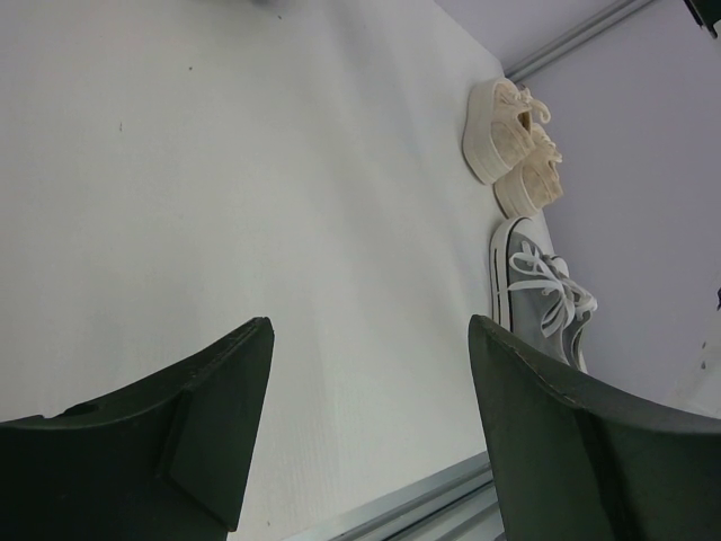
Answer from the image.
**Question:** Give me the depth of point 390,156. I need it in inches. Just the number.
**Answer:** 20

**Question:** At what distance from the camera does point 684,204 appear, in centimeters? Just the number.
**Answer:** 74

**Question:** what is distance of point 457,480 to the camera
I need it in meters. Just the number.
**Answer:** 0.43

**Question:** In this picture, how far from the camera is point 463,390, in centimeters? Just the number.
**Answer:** 48

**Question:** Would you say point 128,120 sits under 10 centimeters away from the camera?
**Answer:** no

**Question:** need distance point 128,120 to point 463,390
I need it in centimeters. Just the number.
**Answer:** 40

